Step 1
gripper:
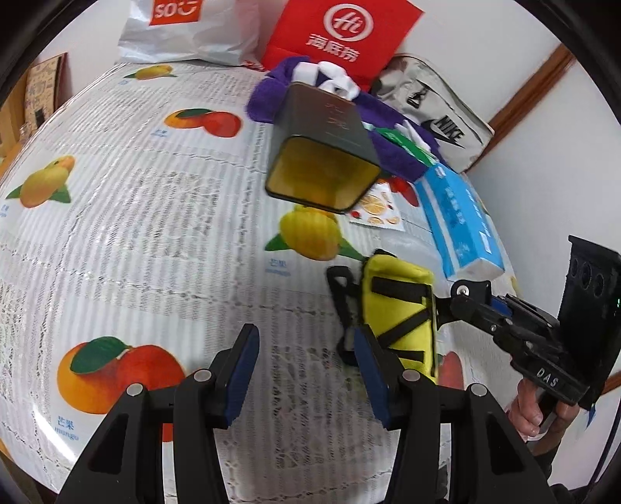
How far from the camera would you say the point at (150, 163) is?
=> Measured from the camera, the point at (150, 163) is 0.149 m away.
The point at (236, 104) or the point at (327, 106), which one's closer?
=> Between the point at (327, 106) and the point at (236, 104), the one more in the foreground is the point at (327, 106).
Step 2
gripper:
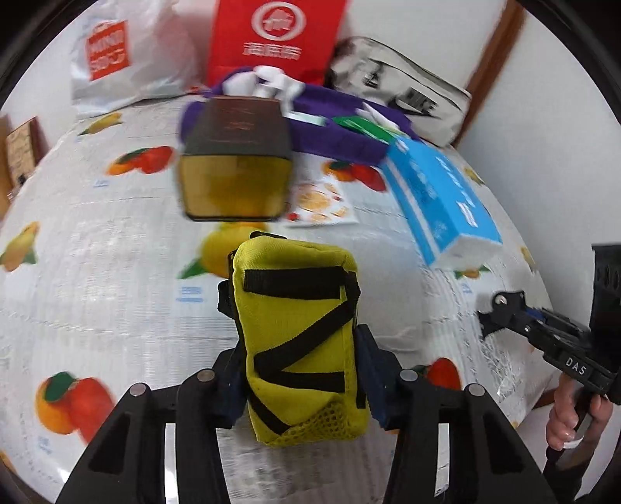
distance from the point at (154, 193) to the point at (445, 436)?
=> Measured in 3D, the distance from the point at (154, 193) to the point at (445, 436) is 0.311 m.
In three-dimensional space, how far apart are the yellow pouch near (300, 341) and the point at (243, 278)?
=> Straight-line distance, the yellow pouch near (300, 341) to the point at (243, 278): 0.036 m.
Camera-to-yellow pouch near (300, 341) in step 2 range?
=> Looking through the camera, the yellow pouch near (300, 341) in step 2 is about 0.093 m away.
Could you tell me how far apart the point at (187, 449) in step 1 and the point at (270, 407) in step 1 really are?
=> From the point at (187, 449) in step 1 to the point at (270, 407) in step 1 it is 0.081 m.
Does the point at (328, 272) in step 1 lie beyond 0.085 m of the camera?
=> Yes
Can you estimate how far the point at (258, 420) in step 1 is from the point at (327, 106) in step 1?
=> The actual distance between the point at (327, 106) in step 1 and the point at (258, 420) in step 1 is close to 0.239 m.
